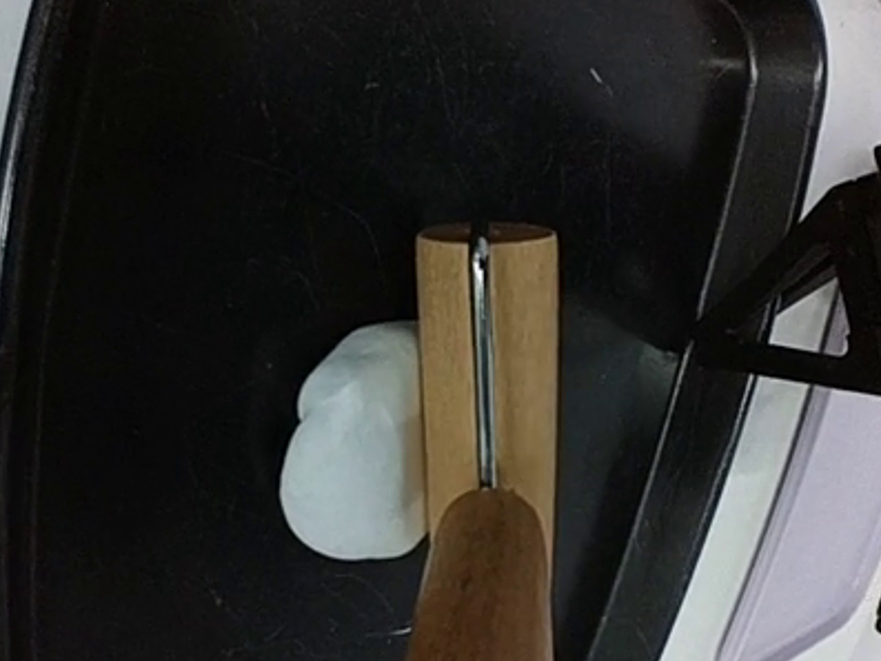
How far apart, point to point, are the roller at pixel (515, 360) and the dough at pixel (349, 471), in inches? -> From the roller at pixel (515, 360) to the dough at pixel (349, 471) it is 1.8 in.
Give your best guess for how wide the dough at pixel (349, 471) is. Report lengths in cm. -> The dough at pixel (349, 471) measures 3.0 cm across.
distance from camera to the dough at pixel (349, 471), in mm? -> The distance between the lens and the dough at pixel (349, 471) is 170 mm.
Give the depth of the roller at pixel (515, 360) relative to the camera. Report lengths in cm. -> The estimated depth of the roller at pixel (515, 360) from the camera is 15.5 cm.
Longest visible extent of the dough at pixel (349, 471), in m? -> At its longest, the dough at pixel (349, 471) measures roughly 0.054 m.
